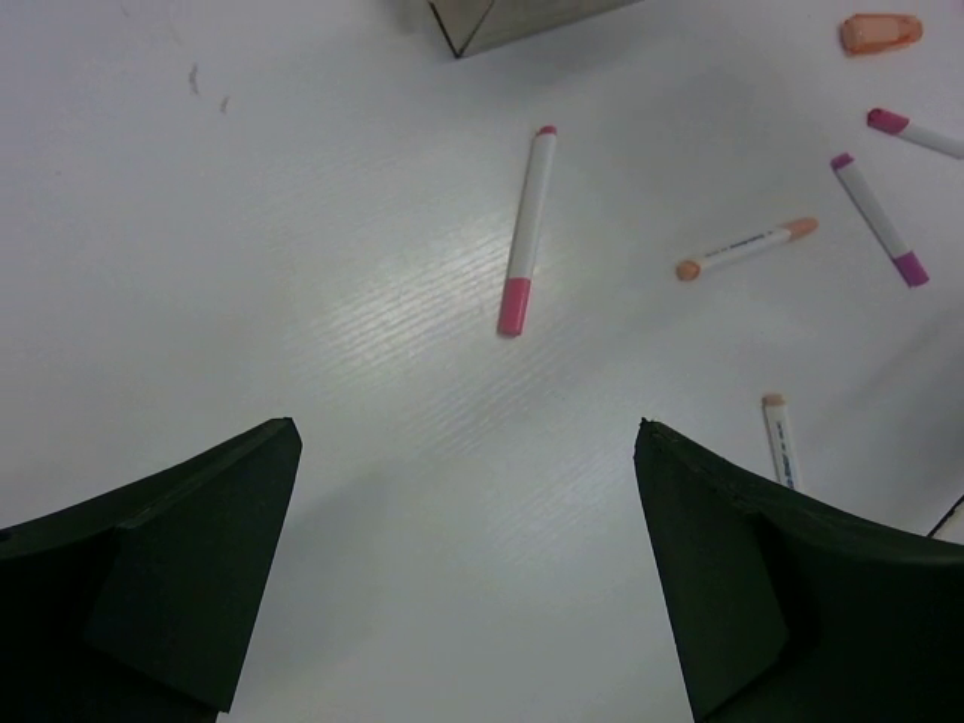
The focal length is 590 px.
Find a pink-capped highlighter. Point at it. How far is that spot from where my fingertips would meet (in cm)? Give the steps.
Where the fingertips would meet: pixel (460, 435), depth ≈ 14.9 cm
Pink-capped highlighter: pixel (544, 146), depth ≈ 33.6 cm
Forward = object depth - fingertip depth = 33.6 - 14.9 = 18.7 cm
Right of the fingertips ≈ 3.9 cm
Down from the fingertips ≈ -14.1 cm
Straight-line distance = √(forward² + right² + down²) = √(18.7² + 3.9² + (-14.1)²) = 23.7 cm
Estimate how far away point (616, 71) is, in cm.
36.6
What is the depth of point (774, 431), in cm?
39.1
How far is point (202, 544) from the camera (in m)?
0.102
